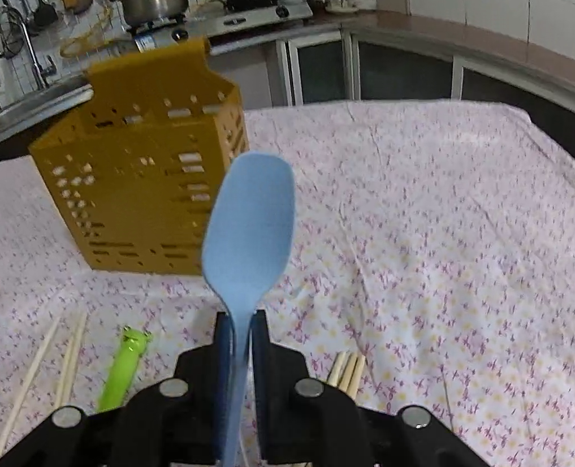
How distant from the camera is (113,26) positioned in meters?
1.187

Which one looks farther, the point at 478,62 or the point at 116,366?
the point at 478,62

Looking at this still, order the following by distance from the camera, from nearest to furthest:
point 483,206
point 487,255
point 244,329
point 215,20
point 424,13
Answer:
point 244,329, point 487,255, point 483,206, point 215,20, point 424,13

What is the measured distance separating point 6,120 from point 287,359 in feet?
3.865

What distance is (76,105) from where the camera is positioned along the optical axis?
32.18 inches

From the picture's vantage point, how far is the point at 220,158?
8.02 inches

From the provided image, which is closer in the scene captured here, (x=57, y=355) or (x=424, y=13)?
(x=57, y=355)

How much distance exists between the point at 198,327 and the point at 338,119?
1.162 feet

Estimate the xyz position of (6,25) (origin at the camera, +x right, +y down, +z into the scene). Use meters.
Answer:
(-1.054, -0.828, 0.830)

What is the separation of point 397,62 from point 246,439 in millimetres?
1336

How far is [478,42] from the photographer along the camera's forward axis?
916mm

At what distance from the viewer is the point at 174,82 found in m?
0.244

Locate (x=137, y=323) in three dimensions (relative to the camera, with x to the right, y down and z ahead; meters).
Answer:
(-0.111, 0.069, 0.238)

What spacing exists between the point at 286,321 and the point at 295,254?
67 mm

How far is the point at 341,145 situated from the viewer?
1.348 ft

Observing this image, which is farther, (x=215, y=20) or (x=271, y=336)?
(x=215, y=20)

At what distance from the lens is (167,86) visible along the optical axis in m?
0.245

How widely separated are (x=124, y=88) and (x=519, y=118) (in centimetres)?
55.6

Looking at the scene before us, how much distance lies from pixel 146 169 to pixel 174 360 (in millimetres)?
130

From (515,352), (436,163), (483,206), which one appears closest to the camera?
(515,352)

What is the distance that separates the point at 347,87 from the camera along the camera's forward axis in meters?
1.398

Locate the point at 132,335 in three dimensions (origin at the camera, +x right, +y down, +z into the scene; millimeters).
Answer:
(-106, 72, 217)

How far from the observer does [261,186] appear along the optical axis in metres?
0.134
